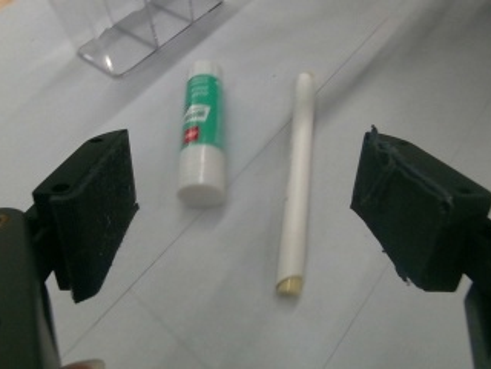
the depth at the glue stick @ (201, 192)? Answer in centimeters. No need to be exact. Don't use digits.
Eighteen centimetres

Is the glue stick @ (201, 192) small enough across to fit a 0.94 centimetres opening? (Y/N)
N

Using depth, how far is the white stick @ (295, 209) from the glue stick @ (201, 192)? Answer in centimeters. No need to be exact. Don't use digits.
Five centimetres

the depth at the white stick @ (295, 209)? Answer in centimeters. No need to be exact. Don't use digits.
Seventeen centimetres

